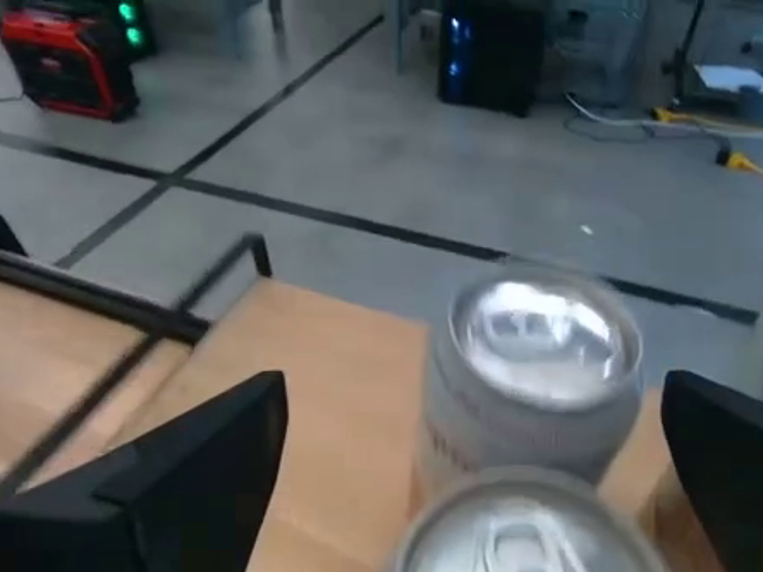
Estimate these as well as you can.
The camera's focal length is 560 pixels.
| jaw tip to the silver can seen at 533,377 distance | 4.1 cm |
